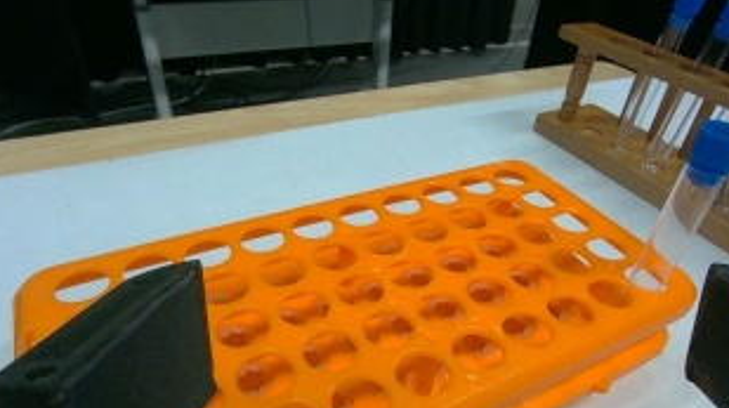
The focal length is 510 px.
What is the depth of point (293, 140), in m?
0.386
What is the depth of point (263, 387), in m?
0.165
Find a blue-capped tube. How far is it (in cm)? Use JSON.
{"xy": [723, 140], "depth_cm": 16.7}
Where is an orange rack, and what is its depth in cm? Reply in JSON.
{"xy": [428, 310], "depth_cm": 19.5}
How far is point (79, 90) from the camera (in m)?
1.404
